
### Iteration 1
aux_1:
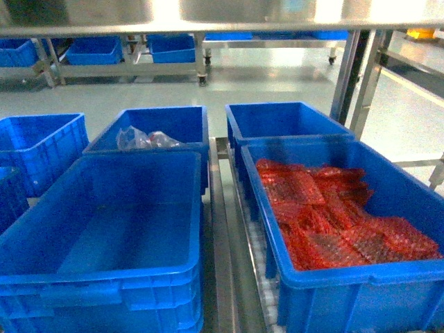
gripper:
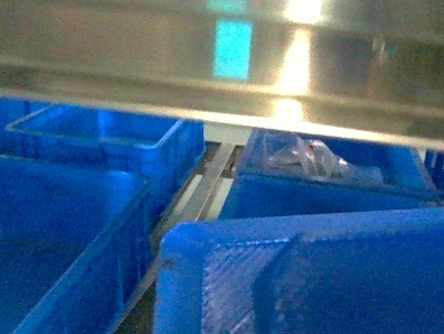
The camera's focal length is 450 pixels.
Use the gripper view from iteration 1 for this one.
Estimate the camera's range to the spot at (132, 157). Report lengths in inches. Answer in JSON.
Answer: {"result_in": 35.3}

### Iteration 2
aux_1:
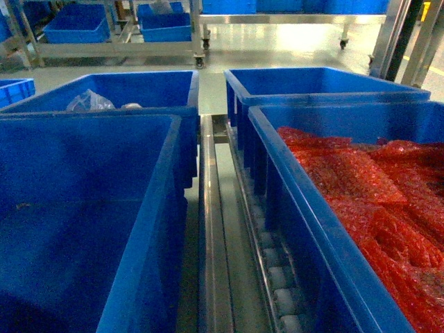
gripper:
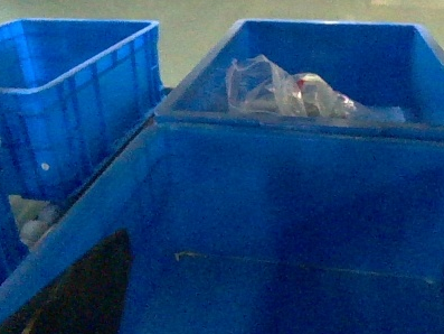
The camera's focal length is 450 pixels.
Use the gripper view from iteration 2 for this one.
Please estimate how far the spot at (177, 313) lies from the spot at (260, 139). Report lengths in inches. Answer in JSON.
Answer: {"result_in": 7.5}
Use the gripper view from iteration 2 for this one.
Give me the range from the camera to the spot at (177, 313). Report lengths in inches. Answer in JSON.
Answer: {"result_in": 18.0}
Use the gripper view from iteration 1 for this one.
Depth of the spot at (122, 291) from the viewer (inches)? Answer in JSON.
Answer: {"result_in": 27.5}
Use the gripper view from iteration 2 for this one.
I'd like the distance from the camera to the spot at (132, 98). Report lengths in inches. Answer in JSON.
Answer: {"result_in": 32.8}
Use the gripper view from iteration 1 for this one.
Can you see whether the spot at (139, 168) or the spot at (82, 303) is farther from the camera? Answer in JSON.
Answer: {"result": "spot at (139, 168)"}
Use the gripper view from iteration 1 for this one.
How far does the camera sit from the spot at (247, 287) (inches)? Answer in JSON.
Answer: {"result_in": 5.2}
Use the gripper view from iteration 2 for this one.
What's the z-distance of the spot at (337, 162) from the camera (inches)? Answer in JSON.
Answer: {"result_in": 16.9}
